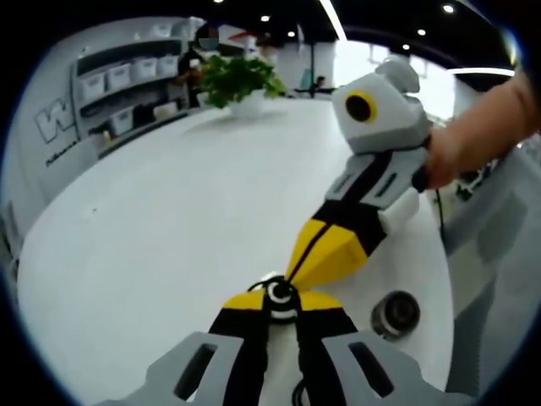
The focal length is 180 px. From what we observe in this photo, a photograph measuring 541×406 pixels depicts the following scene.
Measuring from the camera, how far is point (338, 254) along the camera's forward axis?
94 millimetres

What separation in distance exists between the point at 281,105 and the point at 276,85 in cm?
52.4

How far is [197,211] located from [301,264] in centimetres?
16.9

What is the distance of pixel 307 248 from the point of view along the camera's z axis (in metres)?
0.113

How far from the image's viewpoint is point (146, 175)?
32.5cm

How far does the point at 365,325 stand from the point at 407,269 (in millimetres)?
80

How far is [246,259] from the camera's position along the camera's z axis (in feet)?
0.550

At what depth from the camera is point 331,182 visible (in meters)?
0.274

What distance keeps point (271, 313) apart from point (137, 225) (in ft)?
0.732

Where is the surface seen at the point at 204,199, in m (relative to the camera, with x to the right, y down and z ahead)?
(-0.103, -0.013, 0.245)

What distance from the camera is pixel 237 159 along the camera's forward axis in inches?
13.71

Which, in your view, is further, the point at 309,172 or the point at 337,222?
the point at 309,172

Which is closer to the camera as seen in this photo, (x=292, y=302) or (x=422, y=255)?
(x=292, y=302)

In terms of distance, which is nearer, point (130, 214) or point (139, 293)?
point (139, 293)

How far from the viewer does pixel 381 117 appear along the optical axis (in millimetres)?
104

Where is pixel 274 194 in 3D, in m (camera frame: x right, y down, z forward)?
(-0.003, -0.019, 0.249)

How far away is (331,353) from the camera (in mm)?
45
